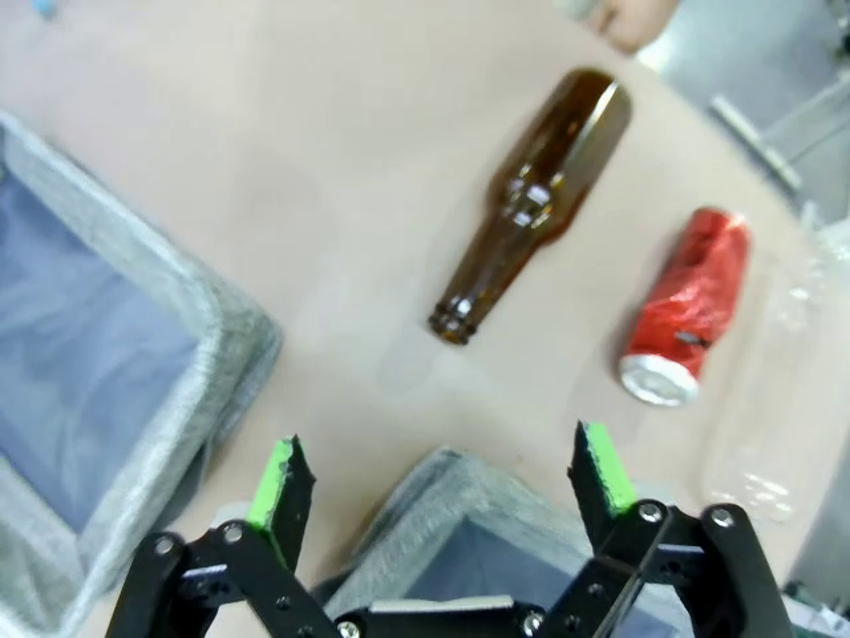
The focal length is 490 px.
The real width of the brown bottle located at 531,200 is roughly 0.045 metres.
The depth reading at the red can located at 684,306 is 0.259 metres.
